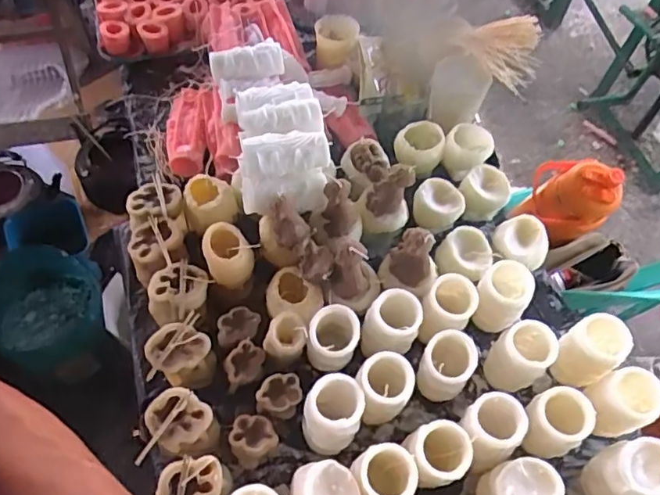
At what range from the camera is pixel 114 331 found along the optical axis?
123.3cm

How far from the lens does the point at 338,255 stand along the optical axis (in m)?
0.68

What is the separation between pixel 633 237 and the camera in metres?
1.77

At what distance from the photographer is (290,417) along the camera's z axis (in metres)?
0.68

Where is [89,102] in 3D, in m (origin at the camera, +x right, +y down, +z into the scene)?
(-0.680, -0.409, 1.598)

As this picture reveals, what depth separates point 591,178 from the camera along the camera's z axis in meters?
1.01

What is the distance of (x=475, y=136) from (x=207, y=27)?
1.610 ft

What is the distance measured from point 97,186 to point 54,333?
0.34 meters

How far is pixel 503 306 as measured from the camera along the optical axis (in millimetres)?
707

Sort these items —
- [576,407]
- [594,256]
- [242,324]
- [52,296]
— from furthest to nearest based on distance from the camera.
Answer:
[52,296] → [594,256] → [242,324] → [576,407]

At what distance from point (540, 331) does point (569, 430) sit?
11.7 centimetres

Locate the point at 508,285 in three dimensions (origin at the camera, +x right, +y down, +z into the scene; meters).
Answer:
(0.225, 0.047, 0.723)

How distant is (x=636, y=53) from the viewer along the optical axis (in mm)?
1902

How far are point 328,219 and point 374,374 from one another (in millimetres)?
222

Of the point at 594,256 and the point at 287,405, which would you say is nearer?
the point at 287,405

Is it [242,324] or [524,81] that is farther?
[524,81]

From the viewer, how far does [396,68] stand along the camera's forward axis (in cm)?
95.3

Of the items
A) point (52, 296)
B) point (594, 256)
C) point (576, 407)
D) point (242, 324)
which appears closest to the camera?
point (576, 407)

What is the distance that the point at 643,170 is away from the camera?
6.136 ft

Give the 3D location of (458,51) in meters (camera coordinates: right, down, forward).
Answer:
(0.203, -0.310, 0.899)

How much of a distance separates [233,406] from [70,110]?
3.570ft

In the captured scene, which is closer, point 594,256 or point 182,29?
point 182,29

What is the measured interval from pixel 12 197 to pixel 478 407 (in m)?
1.29
